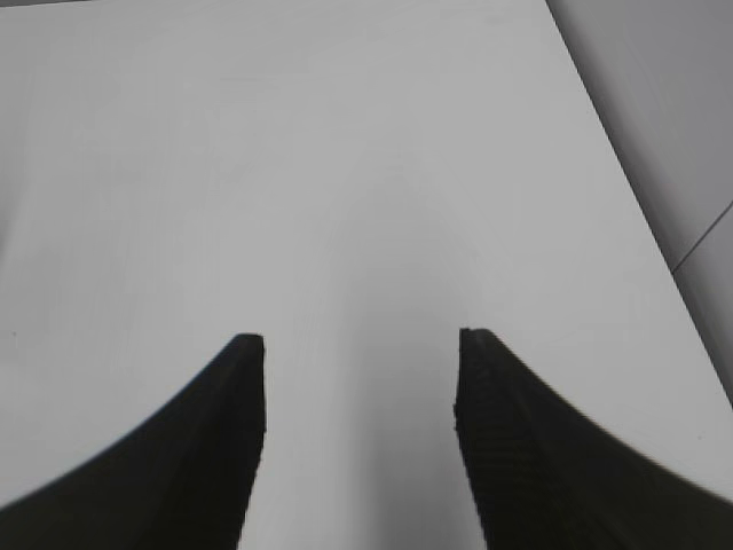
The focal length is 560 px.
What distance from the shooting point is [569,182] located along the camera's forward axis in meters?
0.454

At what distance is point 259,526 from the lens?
0.333 metres

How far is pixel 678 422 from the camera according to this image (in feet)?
1.181

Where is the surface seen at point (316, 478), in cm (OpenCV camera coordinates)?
(-3.2, 13.7, 34.6)

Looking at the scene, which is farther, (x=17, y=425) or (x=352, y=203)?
(x=352, y=203)

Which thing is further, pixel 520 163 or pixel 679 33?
pixel 520 163

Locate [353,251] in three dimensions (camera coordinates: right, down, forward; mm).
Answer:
(-12, -2, 423)

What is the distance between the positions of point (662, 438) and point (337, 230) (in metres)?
0.259

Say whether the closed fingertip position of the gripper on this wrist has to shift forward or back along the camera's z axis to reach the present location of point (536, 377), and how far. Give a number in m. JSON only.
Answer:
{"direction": "back", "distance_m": 0.024}

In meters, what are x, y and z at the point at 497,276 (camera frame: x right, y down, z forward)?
(0.094, 0.016, 0.412)

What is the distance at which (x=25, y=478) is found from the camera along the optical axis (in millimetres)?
344

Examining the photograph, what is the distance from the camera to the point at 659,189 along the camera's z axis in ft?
1.429

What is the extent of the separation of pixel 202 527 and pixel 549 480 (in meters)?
0.046

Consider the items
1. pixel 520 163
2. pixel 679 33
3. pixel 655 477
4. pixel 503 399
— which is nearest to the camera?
pixel 655 477

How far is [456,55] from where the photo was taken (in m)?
0.526

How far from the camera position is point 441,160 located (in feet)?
1.527

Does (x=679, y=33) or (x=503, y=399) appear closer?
(x=503, y=399)

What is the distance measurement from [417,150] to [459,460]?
0.247 m

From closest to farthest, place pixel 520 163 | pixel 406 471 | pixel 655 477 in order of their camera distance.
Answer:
pixel 655 477
pixel 406 471
pixel 520 163

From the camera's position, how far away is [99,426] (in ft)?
1.180

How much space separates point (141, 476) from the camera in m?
0.070

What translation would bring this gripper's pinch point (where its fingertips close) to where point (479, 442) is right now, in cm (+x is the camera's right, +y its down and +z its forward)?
(2.1, 0.9, -1.8)

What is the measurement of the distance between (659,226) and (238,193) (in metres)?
0.330

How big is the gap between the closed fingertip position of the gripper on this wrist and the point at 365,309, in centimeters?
27.9

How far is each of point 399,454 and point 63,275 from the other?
0.886ft

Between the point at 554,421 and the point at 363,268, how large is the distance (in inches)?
13.19

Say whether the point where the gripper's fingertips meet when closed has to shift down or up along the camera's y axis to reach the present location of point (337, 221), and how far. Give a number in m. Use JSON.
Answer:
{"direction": "up", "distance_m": 0.051}
